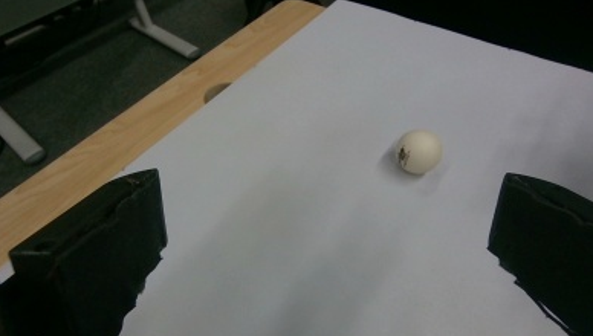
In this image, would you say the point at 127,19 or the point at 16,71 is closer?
the point at 16,71

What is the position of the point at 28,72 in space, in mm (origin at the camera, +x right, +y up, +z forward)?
(-1225, 436, 1508)

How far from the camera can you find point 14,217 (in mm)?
327

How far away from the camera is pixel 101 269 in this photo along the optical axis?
6.3 cm

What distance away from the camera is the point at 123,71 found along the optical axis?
148.1 centimetres

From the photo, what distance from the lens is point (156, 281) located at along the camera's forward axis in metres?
0.259

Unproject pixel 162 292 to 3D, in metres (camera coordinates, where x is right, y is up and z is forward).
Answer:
(-0.103, -0.096, 0.254)

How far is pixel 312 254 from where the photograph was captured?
10.53 inches

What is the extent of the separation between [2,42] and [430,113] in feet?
6.730

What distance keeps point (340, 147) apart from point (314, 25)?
23.0cm

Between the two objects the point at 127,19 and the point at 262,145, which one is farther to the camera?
the point at 127,19

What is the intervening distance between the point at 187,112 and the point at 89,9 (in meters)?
1.905

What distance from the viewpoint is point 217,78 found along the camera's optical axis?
1.459 ft

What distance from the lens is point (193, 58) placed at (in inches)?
58.73

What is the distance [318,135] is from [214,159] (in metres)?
0.109

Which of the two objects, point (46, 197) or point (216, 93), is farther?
point (216, 93)

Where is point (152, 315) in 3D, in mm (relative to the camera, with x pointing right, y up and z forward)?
(-107, -110, 244)

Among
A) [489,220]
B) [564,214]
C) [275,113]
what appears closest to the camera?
[564,214]

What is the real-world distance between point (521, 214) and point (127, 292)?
8.6 cm

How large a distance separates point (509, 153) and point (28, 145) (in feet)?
4.835

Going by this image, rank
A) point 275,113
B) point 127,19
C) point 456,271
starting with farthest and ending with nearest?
point 127,19, point 275,113, point 456,271

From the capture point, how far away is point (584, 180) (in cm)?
29.7

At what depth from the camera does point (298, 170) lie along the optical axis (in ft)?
1.049
